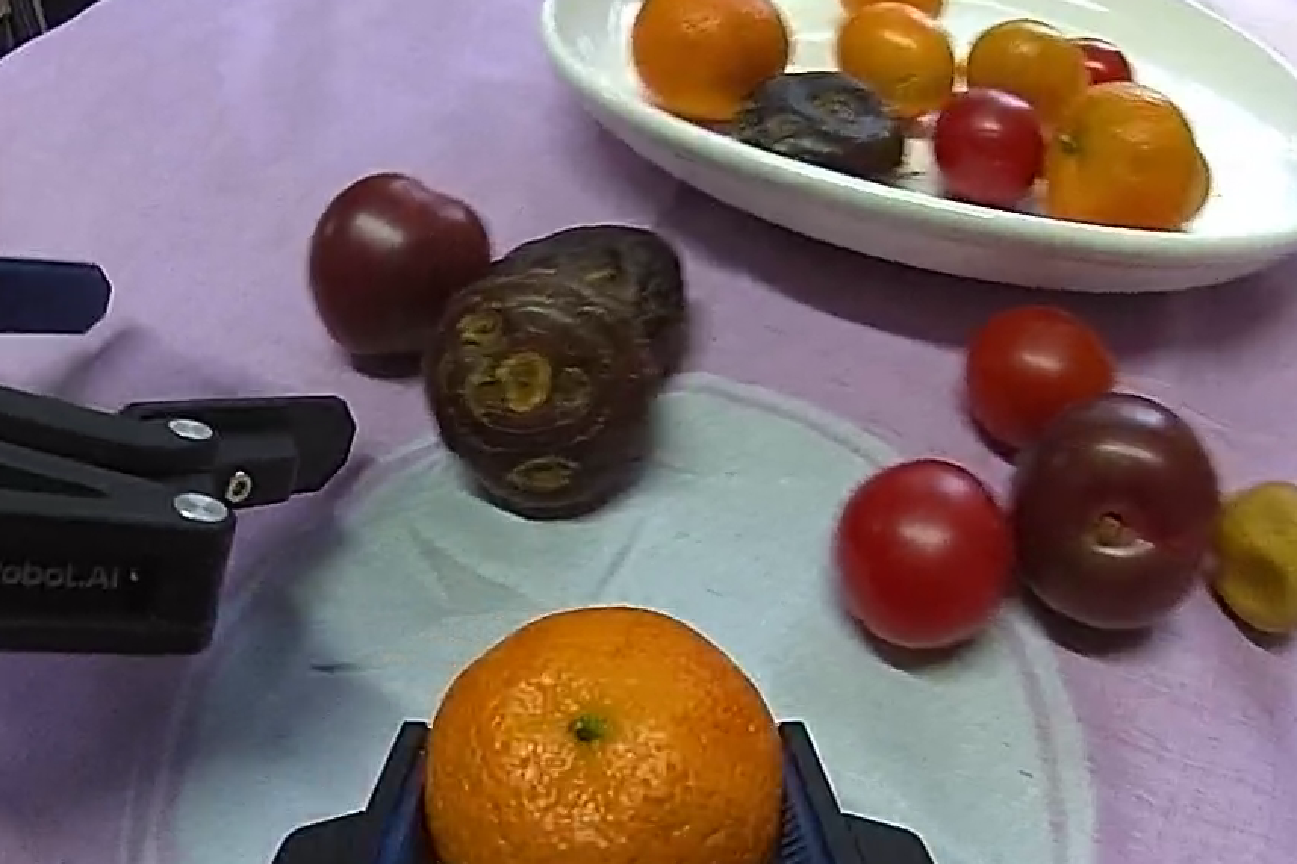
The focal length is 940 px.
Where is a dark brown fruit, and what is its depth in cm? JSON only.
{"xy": [538, 372], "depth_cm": 16.0}
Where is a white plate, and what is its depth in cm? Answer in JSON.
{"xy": [1278, 147], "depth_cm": 22.3}
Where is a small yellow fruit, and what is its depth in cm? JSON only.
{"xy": [1278, 556], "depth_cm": 13.1}
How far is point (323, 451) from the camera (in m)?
0.168
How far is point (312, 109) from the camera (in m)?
0.295
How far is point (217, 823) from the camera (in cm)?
13.8
